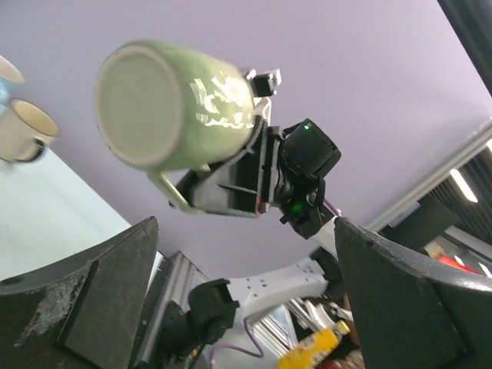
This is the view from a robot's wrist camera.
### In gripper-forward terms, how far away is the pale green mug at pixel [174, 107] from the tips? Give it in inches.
2.6 in

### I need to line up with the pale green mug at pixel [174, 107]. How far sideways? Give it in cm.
4.1 cm to the left

